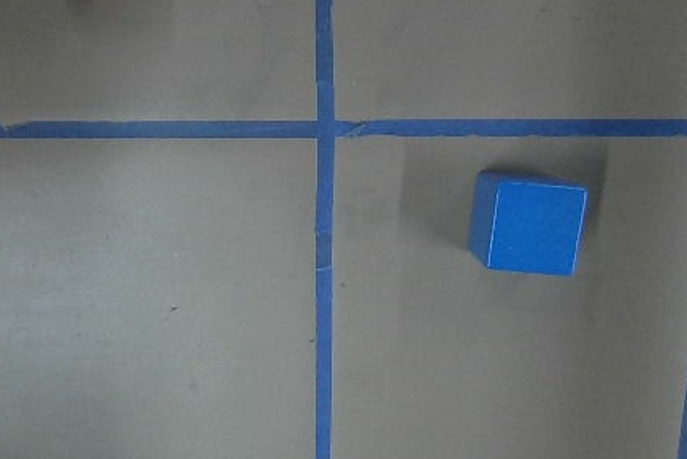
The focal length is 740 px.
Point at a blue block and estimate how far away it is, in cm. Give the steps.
Pixel: (525, 216)
Endpoints: (473, 218), (582, 230)
Apparent span = sqrt((582 - 473)**2 + (230 - 218)**2) = 110 px
Physical span ~ 6.0 cm
Distance from the camera = focal length * physical span / apparent span = 740 * 6.0 / 110 = 40.4 cm
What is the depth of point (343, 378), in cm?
47.1
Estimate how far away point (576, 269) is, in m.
0.46
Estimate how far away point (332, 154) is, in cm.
43.9
